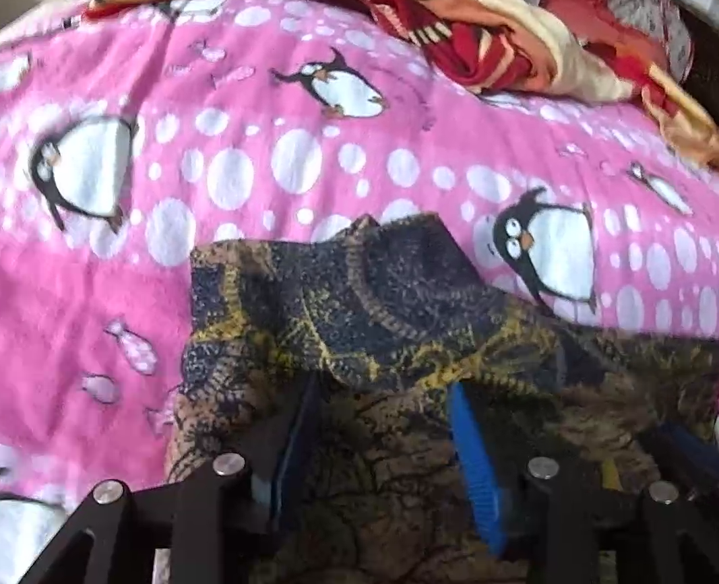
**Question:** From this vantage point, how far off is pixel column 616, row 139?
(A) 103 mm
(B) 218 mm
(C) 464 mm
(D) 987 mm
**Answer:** (B) 218 mm

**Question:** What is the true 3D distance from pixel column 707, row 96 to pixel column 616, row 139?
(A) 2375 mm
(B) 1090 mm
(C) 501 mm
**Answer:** (B) 1090 mm

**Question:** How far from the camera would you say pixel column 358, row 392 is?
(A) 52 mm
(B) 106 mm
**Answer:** (B) 106 mm

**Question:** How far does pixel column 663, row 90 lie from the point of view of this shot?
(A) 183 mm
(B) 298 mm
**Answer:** (B) 298 mm

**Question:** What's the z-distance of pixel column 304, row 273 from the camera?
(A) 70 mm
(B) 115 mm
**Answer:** (B) 115 mm

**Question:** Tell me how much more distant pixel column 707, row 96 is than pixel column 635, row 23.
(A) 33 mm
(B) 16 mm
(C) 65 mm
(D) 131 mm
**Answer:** (D) 131 mm

